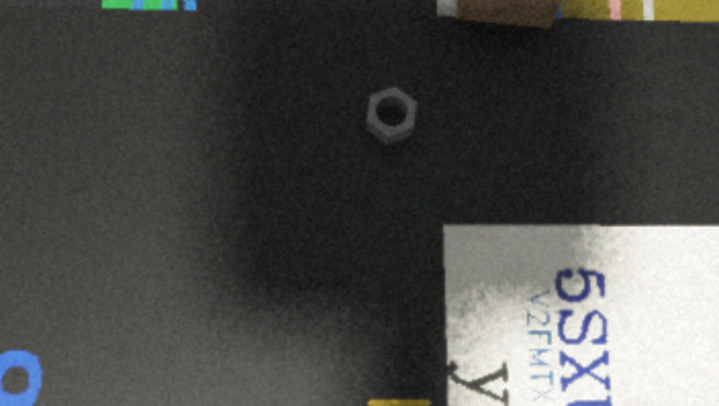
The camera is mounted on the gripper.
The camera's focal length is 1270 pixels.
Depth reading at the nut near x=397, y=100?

approx. 10.5 inches

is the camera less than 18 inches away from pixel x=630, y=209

yes

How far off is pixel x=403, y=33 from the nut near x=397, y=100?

approx. 0.7 inches

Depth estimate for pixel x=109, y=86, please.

approx. 10.6 inches

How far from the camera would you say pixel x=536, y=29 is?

approx. 10.9 inches

